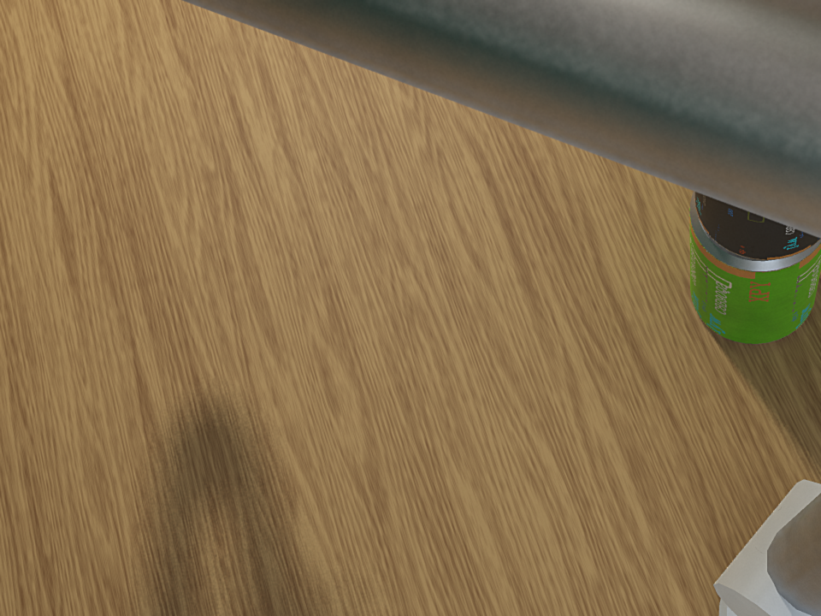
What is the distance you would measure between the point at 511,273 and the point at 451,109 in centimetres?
13.3

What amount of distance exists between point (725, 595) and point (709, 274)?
0.644ft

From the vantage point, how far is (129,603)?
807 mm

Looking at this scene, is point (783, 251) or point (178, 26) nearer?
point (783, 251)

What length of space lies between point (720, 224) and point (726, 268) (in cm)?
3.8

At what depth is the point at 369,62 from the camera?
31.4 centimetres

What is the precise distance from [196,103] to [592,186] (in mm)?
294

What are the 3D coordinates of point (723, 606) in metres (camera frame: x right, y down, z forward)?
(0.167, 0.159, 0.707)

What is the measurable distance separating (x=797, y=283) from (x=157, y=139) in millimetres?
461

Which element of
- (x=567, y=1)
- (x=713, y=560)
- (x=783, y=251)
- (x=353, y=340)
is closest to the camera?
(x=567, y=1)

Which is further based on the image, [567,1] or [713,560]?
[713,560]

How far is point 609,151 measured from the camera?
0.28 meters

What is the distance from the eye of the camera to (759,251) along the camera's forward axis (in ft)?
2.25

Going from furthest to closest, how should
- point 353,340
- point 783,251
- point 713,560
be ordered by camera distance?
point 353,340, point 713,560, point 783,251

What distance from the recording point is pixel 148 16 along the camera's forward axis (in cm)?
99.1

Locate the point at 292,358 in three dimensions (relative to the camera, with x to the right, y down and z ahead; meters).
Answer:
(-0.076, 0.032, 0.853)

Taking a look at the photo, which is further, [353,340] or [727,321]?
[353,340]

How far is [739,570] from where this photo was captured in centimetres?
59.7

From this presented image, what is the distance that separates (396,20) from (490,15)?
0.083ft

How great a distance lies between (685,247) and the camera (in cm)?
83.1

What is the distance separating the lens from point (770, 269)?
70.0 centimetres

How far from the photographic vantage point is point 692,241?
28.98 inches

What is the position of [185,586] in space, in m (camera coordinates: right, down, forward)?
(-0.137, 0.169, 0.805)
